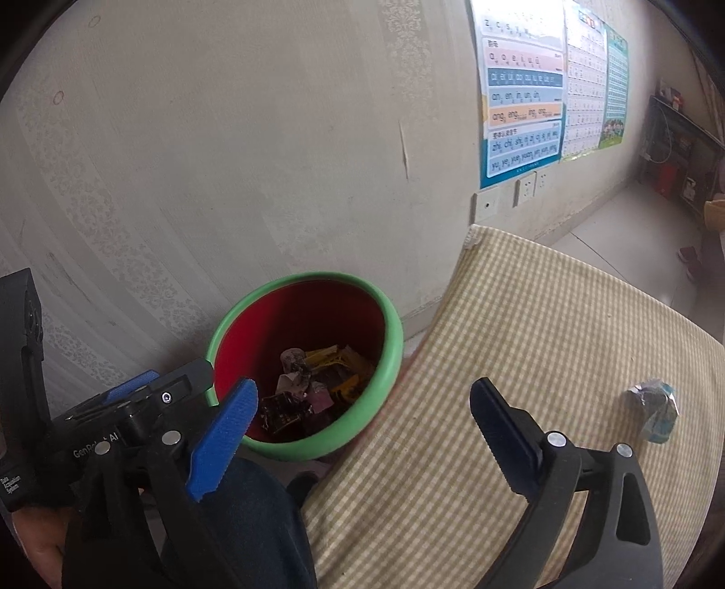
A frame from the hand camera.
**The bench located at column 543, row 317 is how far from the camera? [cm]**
29 centimetres

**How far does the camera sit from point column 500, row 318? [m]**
0.30 metres

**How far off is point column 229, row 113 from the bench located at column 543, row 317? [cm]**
47 centimetres

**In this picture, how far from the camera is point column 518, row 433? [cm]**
7 centimetres

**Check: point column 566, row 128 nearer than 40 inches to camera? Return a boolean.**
true

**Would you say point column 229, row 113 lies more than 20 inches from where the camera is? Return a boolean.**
false

